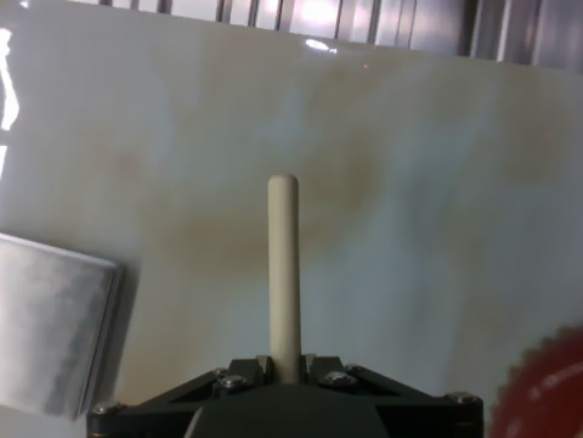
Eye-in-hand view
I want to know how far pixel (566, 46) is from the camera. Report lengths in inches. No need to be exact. Approx. 12 inches
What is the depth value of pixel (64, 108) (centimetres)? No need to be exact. Approx. 30 centimetres
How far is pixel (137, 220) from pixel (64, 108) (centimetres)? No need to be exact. Approx. 7 centimetres
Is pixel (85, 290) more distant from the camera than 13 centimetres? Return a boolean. True
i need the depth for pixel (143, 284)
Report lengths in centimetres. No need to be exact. Approx. 30 centimetres
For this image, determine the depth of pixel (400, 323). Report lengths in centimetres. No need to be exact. Approx. 30 centimetres
